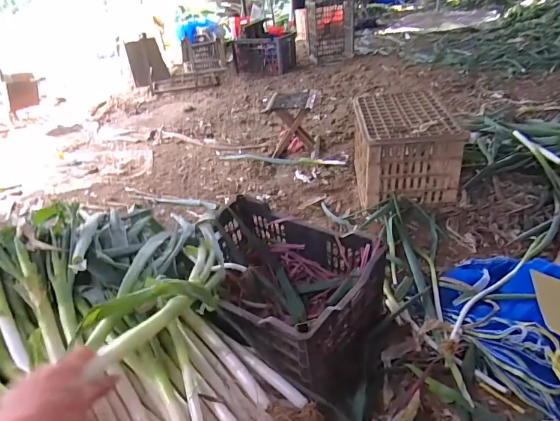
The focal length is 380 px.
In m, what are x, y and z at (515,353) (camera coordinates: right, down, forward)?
(0.519, 0.314, 0.846)

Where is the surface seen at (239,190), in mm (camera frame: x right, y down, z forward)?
(-180, -89, 1707)

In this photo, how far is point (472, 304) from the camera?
3.295ft

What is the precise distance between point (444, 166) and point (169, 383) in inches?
43.81

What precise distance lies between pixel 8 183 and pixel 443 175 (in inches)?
81.83

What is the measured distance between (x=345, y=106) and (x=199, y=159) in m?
0.943

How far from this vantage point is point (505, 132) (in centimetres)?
179.5

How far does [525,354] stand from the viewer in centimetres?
83.3

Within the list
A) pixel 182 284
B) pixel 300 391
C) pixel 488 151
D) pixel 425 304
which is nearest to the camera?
pixel 182 284

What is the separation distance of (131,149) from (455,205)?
5.844ft

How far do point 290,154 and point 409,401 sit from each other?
144.3 cm

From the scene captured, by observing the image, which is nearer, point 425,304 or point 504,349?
point 504,349

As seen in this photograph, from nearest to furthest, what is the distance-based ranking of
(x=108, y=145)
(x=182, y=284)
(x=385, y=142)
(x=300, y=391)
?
(x=182, y=284) < (x=300, y=391) < (x=385, y=142) < (x=108, y=145)

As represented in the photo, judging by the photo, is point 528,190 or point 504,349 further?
point 528,190

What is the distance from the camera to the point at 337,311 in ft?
2.506

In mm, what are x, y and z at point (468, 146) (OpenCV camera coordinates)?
(883, -299, 1796)

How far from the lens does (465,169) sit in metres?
1.608

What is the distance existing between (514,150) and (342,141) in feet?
2.522

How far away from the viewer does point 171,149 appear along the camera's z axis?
220.1cm

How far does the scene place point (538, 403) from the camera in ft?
2.568

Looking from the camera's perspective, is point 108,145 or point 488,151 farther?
point 108,145

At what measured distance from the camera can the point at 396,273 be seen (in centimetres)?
116.7

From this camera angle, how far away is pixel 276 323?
733 mm
